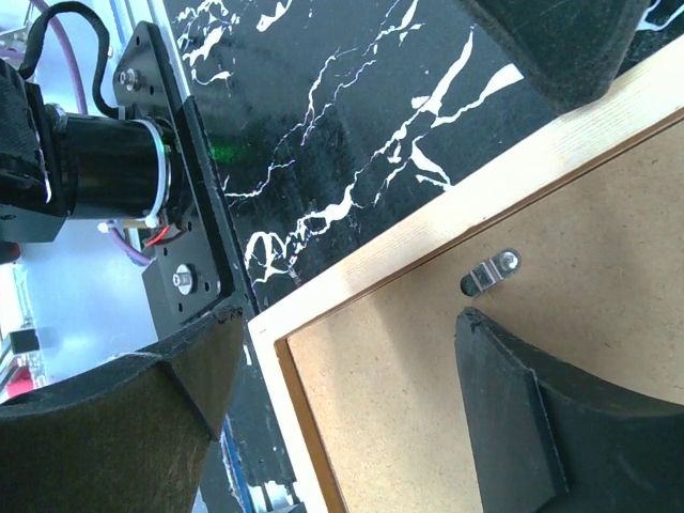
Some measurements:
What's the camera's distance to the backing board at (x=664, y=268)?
110 millimetres
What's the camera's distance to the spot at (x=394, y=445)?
178 millimetres
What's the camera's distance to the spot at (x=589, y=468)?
59 millimetres
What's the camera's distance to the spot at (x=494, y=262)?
142 millimetres
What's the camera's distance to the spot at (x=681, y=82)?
98 millimetres
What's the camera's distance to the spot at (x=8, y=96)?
227 millimetres
